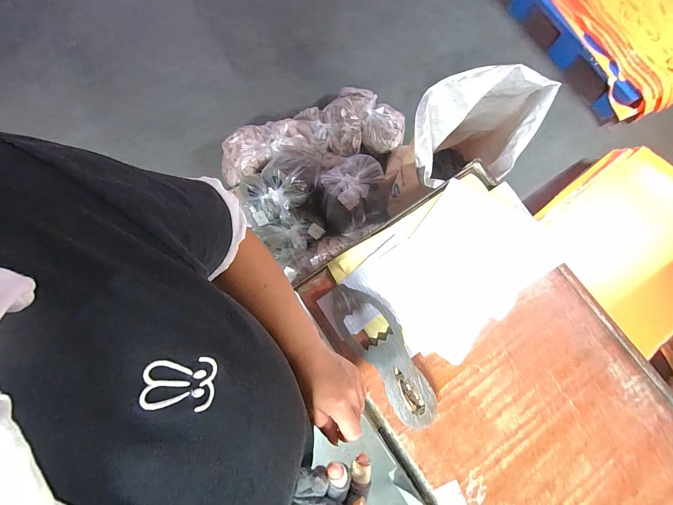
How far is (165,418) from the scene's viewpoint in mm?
160

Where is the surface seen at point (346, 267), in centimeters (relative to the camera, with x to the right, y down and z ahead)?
(2.1, 2.9, 59.7)

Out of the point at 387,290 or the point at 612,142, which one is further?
the point at 612,142

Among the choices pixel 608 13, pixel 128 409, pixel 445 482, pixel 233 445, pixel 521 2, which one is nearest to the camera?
pixel 128 409

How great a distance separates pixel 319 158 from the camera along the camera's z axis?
1311mm

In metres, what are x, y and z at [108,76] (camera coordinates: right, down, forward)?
(-1.233, -0.952, 1.617)

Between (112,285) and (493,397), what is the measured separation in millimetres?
633

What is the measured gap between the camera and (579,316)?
601 mm

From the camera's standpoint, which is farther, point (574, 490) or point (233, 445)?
point (574, 490)

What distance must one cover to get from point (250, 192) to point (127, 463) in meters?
0.991

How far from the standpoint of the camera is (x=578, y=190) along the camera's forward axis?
1.220m

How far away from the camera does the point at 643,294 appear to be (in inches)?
45.87

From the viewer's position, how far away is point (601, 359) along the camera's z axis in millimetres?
582

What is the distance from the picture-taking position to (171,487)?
15.7 cm

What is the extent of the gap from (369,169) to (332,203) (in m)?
0.188

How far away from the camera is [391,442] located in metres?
0.557

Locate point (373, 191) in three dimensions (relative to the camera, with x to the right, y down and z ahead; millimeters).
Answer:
(141, -229, 1125)

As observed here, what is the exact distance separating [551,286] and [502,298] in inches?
4.36

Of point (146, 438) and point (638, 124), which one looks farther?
point (638, 124)

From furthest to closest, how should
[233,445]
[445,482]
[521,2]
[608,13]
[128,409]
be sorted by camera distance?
[521,2]
[608,13]
[445,482]
[233,445]
[128,409]

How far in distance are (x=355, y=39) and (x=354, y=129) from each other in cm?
67.7

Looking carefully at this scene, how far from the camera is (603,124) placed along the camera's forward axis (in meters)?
1.433

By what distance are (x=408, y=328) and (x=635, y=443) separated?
46.8 centimetres
